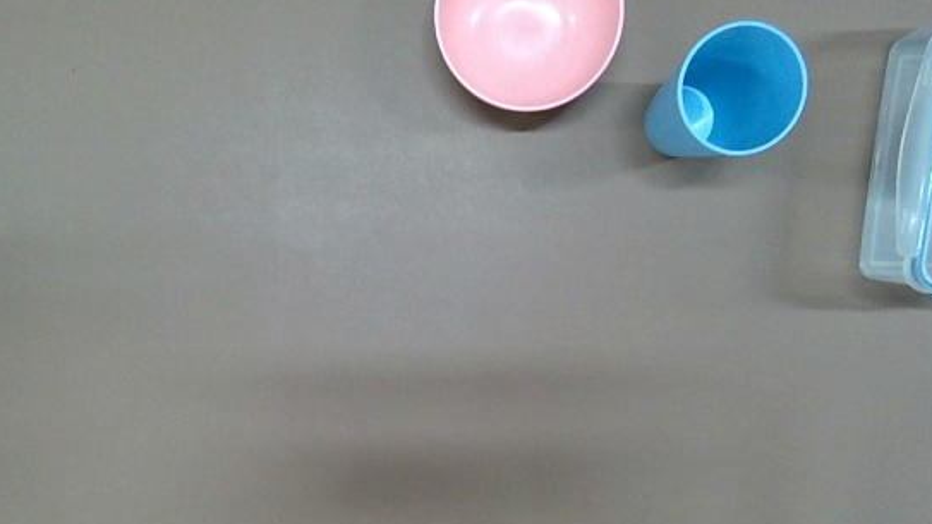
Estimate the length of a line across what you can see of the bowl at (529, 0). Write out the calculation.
True size ≈ 13.2 cm
Edge pixels: (435, 21), (622, 21)
Size in pixels = 622 - 435 = 187 px
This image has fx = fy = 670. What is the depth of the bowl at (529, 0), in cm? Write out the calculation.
Distance = focal length · true size / size in pixels = 670 · 13.2 / 187 = 47.3 cm
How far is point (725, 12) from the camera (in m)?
0.510
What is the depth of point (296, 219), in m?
0.543
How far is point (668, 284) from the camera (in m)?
0.540
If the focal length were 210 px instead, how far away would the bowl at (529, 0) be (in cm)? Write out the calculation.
Distance = focal length · true size / size in pixels = 210 · 13.2 / 187 = 14.8 cm
